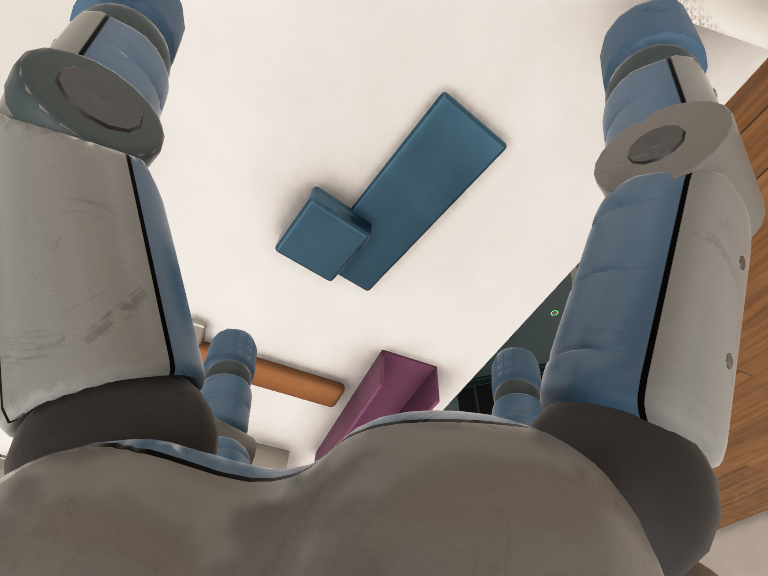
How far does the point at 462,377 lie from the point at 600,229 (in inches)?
11.74

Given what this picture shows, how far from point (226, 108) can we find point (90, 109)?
0.559 feet

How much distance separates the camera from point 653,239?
0.060 metres

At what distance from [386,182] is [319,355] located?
16.5cm

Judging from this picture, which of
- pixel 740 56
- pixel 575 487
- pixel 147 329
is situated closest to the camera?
pixel 575 487

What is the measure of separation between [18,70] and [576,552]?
0.288 feet

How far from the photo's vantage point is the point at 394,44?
19.6cm

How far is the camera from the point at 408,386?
1.176 ft

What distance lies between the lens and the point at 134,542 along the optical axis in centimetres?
3.6

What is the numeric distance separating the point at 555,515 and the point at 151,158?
0.078 meters

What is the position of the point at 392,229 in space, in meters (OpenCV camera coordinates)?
(0.005, -0.036, 0.255)

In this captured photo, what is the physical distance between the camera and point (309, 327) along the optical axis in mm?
320

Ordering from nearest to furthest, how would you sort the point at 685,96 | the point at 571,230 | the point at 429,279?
1. the point at 685,96
2. the point at 571,230
3. the point at 429,279

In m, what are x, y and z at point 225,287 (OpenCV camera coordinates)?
(-0.113, 0.000, 0.297)

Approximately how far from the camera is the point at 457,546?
28 mm

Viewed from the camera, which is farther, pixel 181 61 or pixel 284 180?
pixel 284 180

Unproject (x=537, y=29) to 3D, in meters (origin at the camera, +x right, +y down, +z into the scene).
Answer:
(0.070, -0.118, 0.190)

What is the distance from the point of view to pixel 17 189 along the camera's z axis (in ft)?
0.183

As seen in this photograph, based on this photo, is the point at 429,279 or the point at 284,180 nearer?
the point at 284,180

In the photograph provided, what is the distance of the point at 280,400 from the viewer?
384 millimetres

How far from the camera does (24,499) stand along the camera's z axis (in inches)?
1.41

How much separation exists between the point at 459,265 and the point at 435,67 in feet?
0.399

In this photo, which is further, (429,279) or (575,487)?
(429,279)
